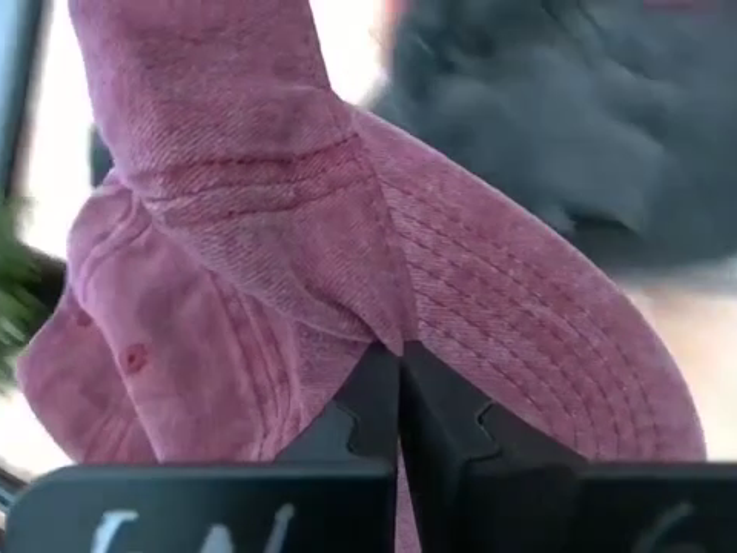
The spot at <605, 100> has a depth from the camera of 21.5 centimetres.
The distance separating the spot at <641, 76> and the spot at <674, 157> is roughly 3.7 centimetres.
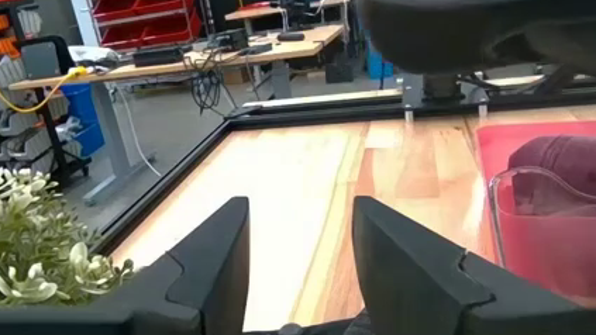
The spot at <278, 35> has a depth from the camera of 239.4 centimetres.
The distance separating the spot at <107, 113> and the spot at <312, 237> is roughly 281.1 centimetres.
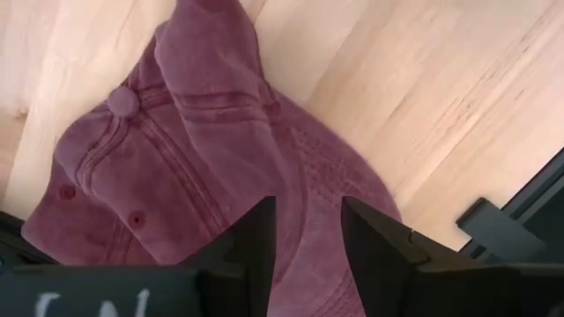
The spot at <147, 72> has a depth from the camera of 15.1 centimetres.
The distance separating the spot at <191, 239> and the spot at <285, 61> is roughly 10.9 centimetres.
